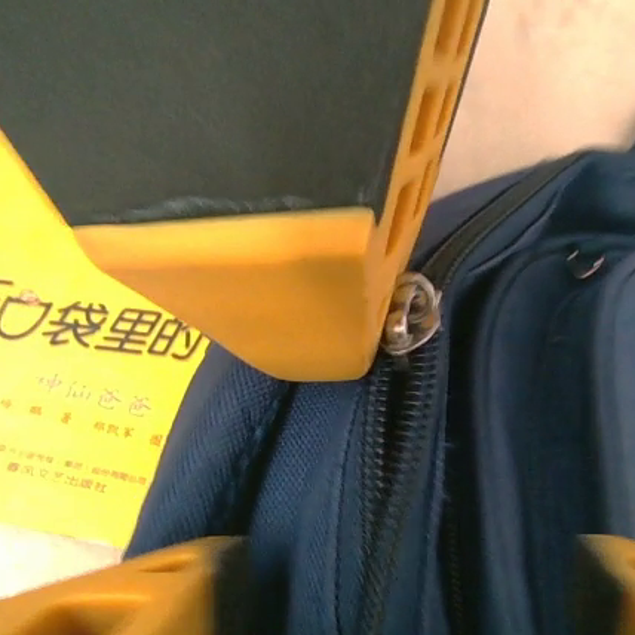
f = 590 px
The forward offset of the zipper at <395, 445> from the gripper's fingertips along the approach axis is 0.006 m.
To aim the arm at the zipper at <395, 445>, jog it 0.002 m left and 0.019 m up.
